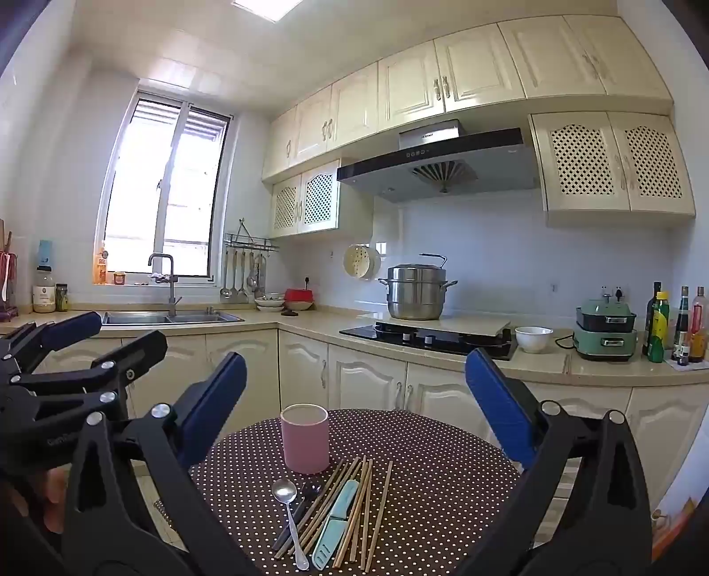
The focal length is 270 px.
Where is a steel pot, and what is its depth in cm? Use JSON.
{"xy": [417, 289], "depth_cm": 111.6}
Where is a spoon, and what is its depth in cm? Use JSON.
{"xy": [284, 491], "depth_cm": 29.5}
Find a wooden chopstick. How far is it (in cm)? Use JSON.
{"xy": [382, 503], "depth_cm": 28.8}
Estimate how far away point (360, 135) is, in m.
1.255
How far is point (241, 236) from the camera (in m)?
1.775
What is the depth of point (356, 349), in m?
1.043
